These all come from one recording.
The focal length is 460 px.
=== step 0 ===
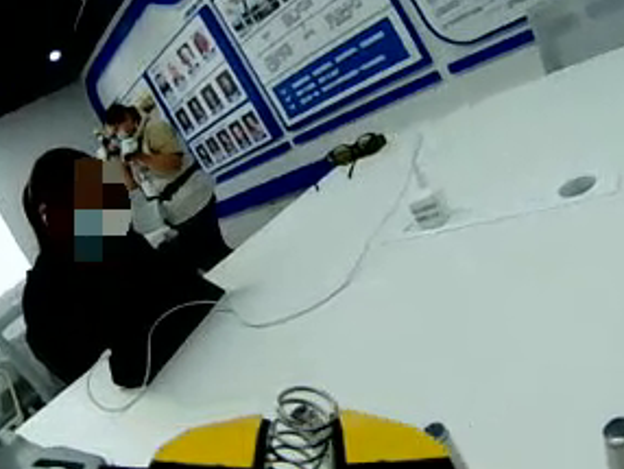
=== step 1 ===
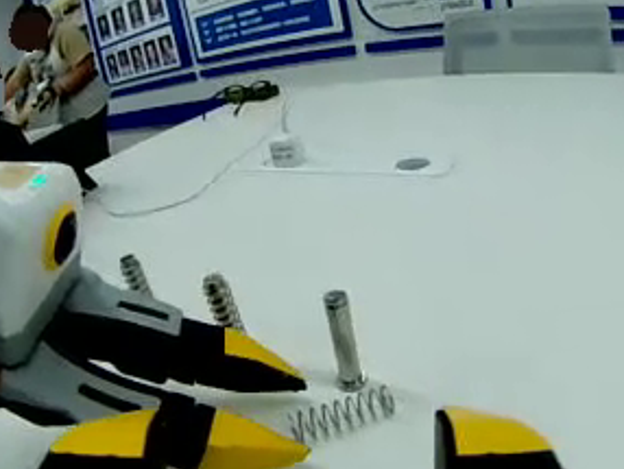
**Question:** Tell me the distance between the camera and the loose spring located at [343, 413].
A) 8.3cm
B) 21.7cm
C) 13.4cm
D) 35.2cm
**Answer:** B

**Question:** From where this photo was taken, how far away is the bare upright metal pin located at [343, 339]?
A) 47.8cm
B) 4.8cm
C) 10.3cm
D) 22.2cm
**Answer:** D

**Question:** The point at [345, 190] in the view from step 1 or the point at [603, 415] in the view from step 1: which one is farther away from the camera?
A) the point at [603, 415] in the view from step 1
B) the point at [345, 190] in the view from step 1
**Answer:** B

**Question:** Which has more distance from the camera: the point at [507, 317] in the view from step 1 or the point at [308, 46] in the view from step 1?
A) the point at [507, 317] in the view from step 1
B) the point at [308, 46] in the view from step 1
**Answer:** B

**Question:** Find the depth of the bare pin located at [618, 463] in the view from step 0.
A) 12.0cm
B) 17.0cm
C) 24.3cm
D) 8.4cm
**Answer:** A

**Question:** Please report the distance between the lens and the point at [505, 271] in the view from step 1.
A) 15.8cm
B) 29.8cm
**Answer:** B

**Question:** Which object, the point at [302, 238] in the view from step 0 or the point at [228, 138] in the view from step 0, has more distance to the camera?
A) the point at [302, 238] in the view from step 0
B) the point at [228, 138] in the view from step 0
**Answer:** B

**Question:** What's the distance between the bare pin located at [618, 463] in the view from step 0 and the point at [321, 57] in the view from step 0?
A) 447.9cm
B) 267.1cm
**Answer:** B

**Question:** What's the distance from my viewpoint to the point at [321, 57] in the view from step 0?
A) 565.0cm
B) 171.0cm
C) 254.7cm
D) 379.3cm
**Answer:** C

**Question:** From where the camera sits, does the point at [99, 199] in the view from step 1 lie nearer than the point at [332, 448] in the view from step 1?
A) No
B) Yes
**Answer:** A

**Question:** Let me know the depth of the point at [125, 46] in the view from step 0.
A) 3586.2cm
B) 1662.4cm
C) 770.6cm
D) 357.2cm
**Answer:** D

